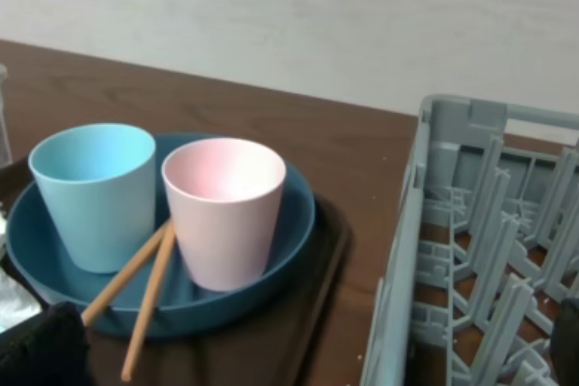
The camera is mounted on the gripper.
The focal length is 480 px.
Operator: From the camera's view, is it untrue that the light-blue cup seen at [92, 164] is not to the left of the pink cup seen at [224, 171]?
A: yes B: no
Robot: A
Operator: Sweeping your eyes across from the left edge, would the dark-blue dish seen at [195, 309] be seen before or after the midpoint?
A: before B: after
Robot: A
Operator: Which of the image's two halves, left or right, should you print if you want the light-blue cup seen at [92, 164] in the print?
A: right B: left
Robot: B
